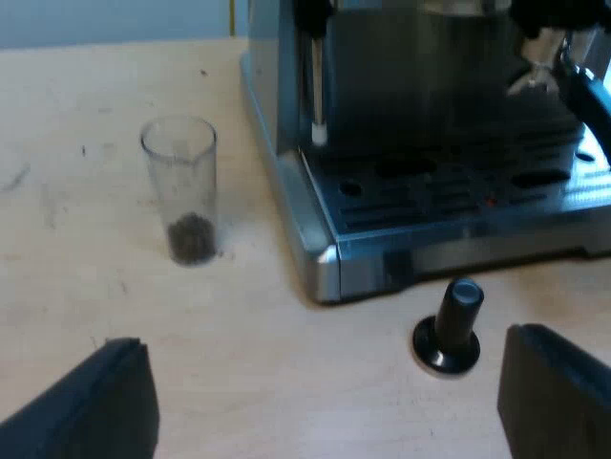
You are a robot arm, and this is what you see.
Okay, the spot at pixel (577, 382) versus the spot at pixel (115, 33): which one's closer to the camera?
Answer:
the spot at pixel (577, 382)
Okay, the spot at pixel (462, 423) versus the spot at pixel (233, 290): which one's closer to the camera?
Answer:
the spot at pixel (462, 423)
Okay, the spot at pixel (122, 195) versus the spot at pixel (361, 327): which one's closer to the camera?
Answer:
the spot at pixel (361, 327)
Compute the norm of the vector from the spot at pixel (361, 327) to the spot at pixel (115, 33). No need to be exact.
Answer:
roughly 88 cm
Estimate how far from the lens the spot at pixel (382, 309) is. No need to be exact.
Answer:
roughly 46 cm
